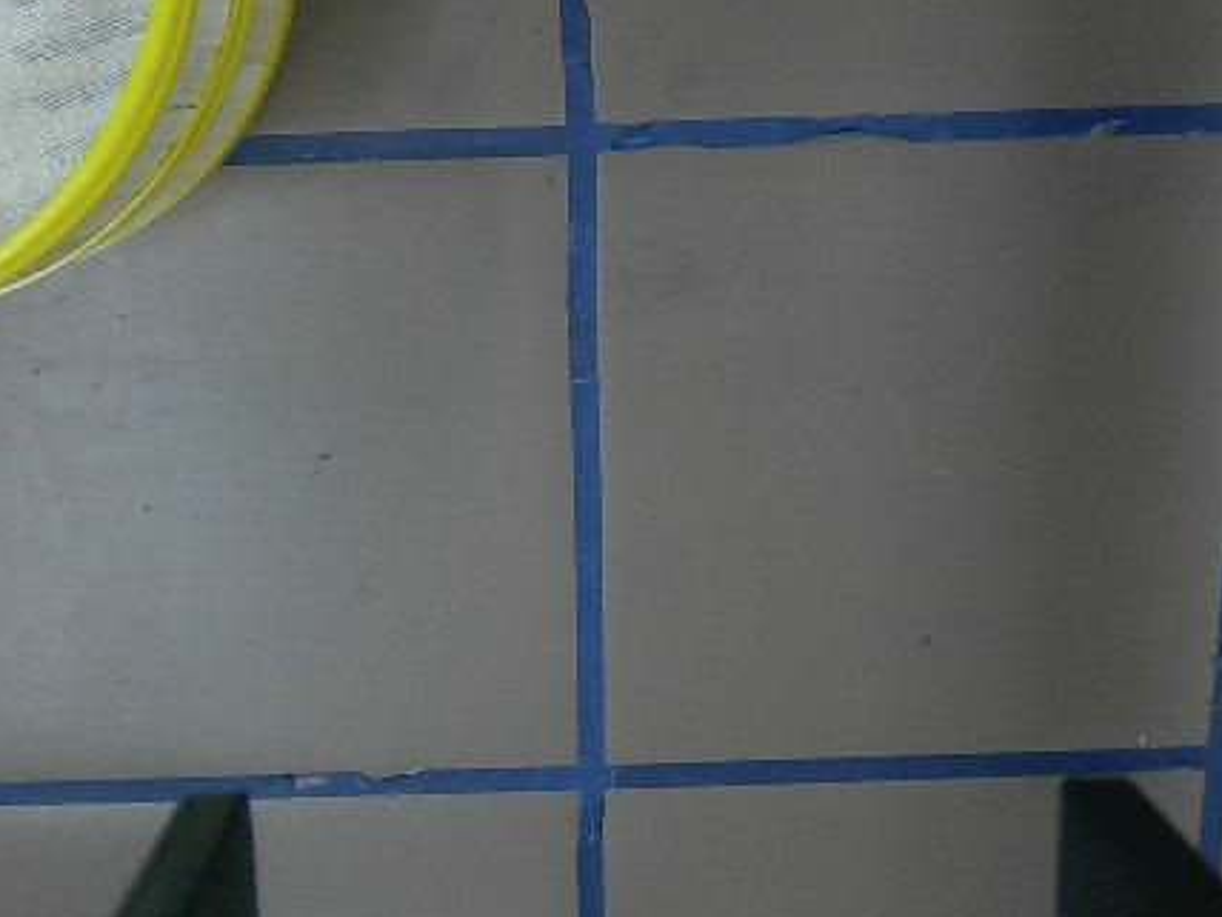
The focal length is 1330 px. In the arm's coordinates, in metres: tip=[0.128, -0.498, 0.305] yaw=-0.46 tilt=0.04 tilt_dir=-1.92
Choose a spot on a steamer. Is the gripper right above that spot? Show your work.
Steamer: pixel (187, 55)
Spot straight below the gripper: (580, 372)
Gap right in the picture ~ -0.102 m
Gap up in the picture ~ 0.105 m
Picture right, in the arm's axes = (cos(yaw), sin(yaw)) = (cos(-0.46), sin(-0.46)) = (0.896, -0.444)
Picture up, in the arm's axes = (-sin(yaw), cos(yaw)) = (0.444, 0.896)
Move = gap right * picture right + gap up * picture up = -0.102 * (0.896, -0.444) + 0.105 * (0.444, 0.896) = (-0.045, 0.139) m
New position = tip + move = (0.128, -0.498) + (-0.045, 0.139) = (0.083, -0.359) m
Length of the move = sqrt((-0.045)**2 + 0.139**2) = 0.146 m
Lined up (within 0.02 m)? 0.146 >= 0.02, so no
